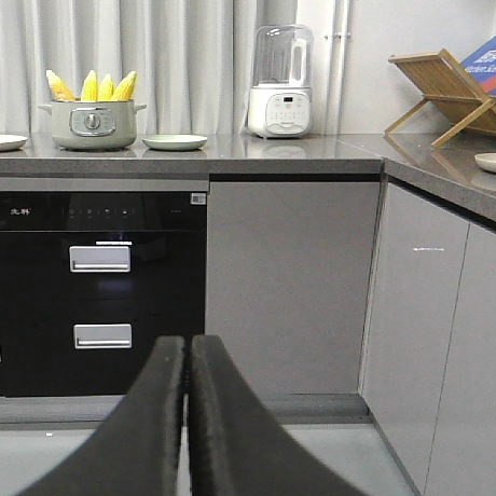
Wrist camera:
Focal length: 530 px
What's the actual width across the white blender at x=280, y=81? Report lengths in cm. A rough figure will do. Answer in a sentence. The real-world width of the white blender at x=280, y=81 is close to 21 cm.
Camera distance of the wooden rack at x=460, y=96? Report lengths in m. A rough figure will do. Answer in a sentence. The camera sees the wooden rack at x=460, y=96 at a depth of 1.59 m.
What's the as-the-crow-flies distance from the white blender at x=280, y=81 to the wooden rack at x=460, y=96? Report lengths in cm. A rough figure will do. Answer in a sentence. The distance separating the white blender at x=280, y=81 and the wooden rack at x=460, y=96 is roughly 55 cm.
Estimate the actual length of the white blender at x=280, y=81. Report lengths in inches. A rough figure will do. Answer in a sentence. Taking its longest dimension, the white blender at x=280, y=81 measures about 14 in.
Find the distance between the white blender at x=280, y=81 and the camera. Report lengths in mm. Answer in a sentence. Relative to the camera, the white blender at x=280, y=81 sits at a depth of 1811 mm.
